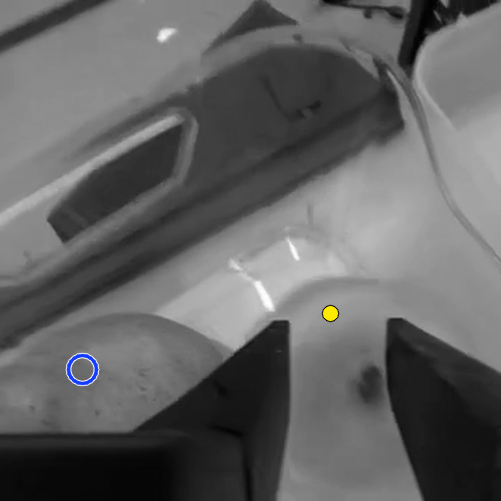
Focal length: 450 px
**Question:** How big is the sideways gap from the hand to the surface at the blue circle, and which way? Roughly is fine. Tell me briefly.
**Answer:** Maybe 7 centimetres left.

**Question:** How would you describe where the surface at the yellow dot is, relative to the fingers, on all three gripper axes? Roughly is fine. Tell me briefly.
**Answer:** 0 centimetres left, 0 centimetres up and 1 centimetre forward.

